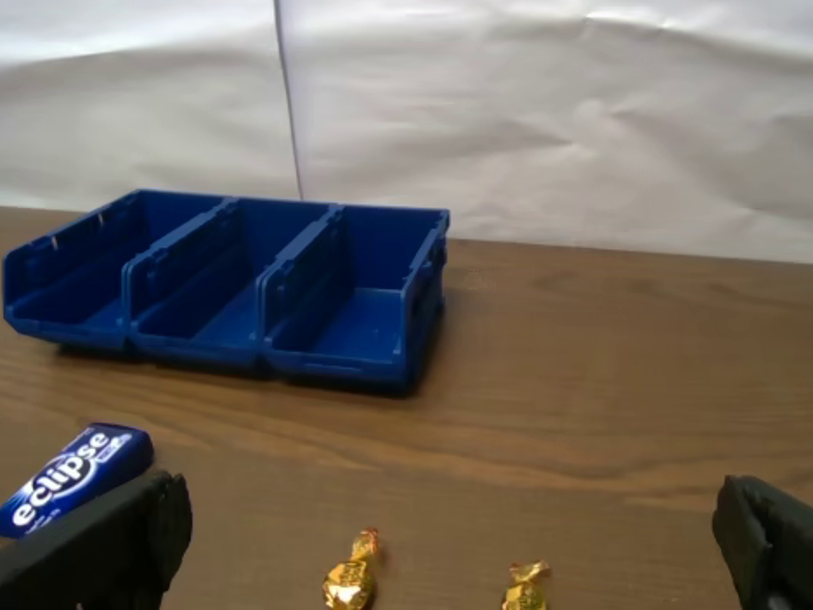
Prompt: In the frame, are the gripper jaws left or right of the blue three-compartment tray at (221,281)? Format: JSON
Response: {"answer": "right"}

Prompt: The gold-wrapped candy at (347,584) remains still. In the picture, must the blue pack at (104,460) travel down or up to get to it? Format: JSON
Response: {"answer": "down"}

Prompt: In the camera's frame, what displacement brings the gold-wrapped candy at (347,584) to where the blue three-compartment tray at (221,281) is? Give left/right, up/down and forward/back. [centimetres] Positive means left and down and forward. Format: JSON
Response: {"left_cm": 14.6, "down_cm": -14.8, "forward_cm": 21.1}

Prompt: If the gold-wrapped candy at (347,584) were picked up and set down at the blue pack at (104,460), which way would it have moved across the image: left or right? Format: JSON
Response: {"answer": "left"}

